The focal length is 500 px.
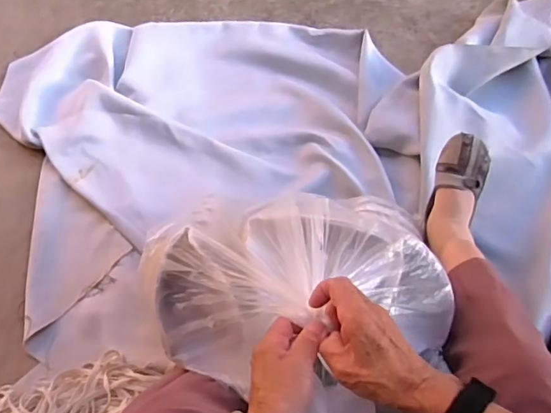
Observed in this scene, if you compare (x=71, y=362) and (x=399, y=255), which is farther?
(x=71, y=362)

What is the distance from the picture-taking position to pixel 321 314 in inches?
19.05

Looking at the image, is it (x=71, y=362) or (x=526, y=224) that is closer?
(x=71, y=362)

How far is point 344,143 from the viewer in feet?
3.458

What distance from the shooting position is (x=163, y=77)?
1154mm

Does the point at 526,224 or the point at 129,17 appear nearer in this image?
the point at 526,224

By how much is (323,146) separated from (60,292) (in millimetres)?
593

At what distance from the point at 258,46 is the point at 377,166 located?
0.440m

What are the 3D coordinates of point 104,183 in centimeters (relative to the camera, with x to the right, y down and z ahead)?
(-35.0, -4.6, 101.5)

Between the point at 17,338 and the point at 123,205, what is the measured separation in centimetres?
31.3

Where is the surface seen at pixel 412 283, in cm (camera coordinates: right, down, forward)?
(16.7, 9.5, 62.4)

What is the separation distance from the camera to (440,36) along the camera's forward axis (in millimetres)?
1275

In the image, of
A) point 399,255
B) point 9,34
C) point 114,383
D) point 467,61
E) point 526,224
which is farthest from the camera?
point 9,34

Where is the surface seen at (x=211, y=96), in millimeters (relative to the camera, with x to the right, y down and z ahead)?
(-147, -248, 1141)

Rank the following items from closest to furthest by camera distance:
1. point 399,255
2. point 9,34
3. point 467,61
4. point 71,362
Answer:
1. point 399,255
2. point 71,362
3. point 467,61
4. point 9,34

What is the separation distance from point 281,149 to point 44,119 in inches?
20.97

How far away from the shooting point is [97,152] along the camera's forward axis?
1.044 meters

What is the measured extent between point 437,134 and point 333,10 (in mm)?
504

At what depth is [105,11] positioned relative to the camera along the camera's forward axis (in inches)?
51.78

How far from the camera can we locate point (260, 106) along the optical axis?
3.713ft

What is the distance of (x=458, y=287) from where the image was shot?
744mm

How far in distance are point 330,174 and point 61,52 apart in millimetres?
707

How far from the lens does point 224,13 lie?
1.307 meters
